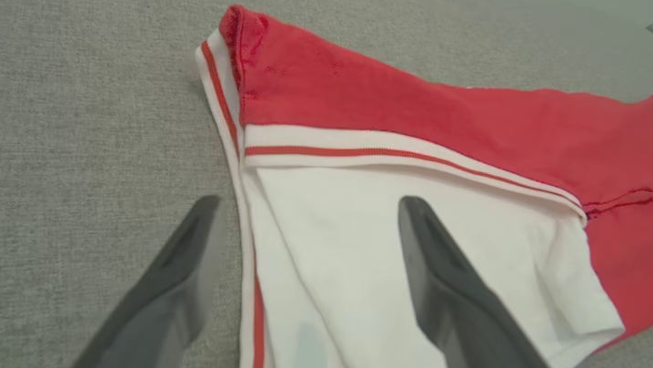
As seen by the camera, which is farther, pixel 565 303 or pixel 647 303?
pixel 647 303

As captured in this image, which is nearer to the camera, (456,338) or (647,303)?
(456,338)

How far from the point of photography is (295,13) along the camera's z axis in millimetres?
269

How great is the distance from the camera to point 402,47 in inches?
11.47

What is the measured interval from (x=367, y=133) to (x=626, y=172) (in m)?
0.18

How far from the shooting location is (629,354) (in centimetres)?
22.3

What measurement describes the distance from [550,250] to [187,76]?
0.612 feet

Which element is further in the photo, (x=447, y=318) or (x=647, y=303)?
(x=647, y=303)

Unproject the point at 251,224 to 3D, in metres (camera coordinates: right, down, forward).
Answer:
(-0.029, 0.016, 0.171)

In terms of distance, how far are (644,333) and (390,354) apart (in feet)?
0.54

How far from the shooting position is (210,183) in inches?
7.02

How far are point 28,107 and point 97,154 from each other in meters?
0.03

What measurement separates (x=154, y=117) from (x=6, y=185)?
0.06 meters

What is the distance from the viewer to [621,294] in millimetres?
231

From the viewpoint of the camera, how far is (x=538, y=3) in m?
0.47

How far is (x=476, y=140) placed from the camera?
0.746ft

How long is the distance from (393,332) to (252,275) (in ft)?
0.18

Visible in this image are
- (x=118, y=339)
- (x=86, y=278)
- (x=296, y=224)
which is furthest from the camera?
(x=296, y=224)

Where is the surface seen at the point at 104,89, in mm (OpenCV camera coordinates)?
(-95, -40, 184)

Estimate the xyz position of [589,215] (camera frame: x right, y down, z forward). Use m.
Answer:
(0.142, 0.017, 0.247)

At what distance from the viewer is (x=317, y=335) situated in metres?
0.15

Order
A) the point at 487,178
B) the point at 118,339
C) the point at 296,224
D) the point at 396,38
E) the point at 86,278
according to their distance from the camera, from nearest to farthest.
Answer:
the point at 118,339 < the point at 86,278 < the point at 296,224 < the point at 487,178 < the point at 396,38

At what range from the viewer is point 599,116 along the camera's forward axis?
30.7 centimetres
